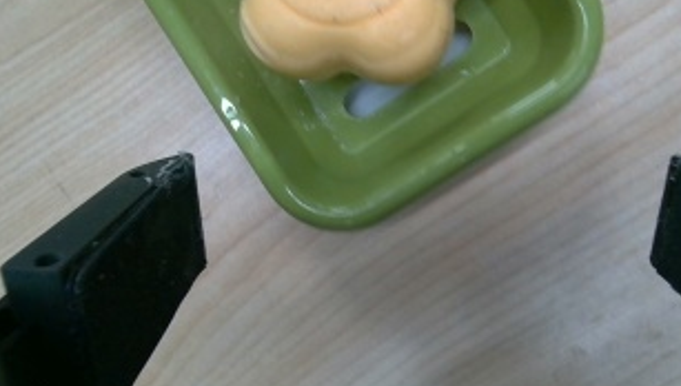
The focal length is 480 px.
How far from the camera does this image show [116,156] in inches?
6.91

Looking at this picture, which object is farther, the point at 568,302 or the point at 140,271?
the point at 568,302

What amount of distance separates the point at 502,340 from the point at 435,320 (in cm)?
2.2

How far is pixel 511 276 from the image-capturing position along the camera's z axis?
15.2 cm

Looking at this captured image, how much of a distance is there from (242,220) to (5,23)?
0.111m

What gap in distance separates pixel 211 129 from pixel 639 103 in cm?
13.6

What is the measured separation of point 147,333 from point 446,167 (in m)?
0.071

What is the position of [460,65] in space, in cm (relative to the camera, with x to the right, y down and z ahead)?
(3.6, -3.8, 14.0)

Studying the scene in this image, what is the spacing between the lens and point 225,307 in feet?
0.577

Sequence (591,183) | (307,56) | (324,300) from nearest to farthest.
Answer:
(307,56) → (591,183) → (324,300)

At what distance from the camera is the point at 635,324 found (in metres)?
0.146

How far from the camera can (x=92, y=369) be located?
0.067 meters

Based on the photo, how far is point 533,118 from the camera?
107 mm

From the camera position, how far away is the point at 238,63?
0.416 feet

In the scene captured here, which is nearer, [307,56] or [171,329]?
[307,56]

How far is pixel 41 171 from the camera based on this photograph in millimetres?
183

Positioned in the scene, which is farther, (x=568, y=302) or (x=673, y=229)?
(x=568, y=302)

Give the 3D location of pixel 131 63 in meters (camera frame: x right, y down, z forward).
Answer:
(-0.071, -0.045, 0.168)

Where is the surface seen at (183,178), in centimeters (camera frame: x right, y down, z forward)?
(-2.8, -0.3, 8.9)

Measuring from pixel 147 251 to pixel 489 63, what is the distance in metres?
0.107

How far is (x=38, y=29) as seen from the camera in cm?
17.4

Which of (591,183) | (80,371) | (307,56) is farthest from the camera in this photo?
(591,183)

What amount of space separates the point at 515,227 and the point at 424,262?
0.031 metres
